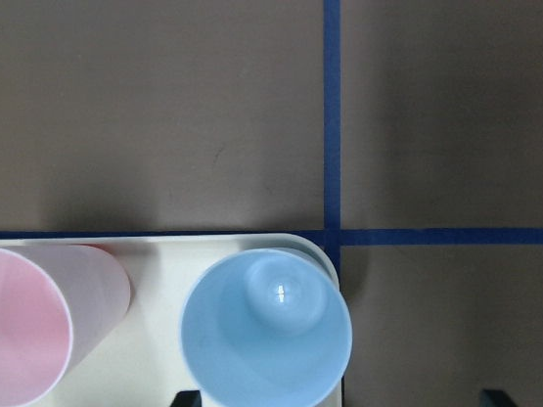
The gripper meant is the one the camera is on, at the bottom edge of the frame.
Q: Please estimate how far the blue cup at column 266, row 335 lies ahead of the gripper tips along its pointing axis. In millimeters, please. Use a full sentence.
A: The approach-axis offset between the TCP and the blue cup at column 266, row 335 is 64 mm.
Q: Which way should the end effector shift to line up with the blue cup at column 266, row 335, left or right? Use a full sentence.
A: In the photo, the blue cup at column 266, row 335 is found to the left of the gripper.
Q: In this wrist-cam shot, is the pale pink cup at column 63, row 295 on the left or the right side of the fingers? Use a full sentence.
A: To reach the pale pink cup at column 63, row 295, the hand has to go left.
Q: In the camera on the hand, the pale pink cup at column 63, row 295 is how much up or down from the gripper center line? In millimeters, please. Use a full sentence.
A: According to the wrist camera, the pale pink cup at column 63, row 295 sits relative to the claw's center line at 31 mm up.
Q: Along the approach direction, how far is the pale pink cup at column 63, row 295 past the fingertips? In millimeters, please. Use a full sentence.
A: The approach-axis offset between the TCP and the pale pink cup at column 63, row 295 is 25 mm.
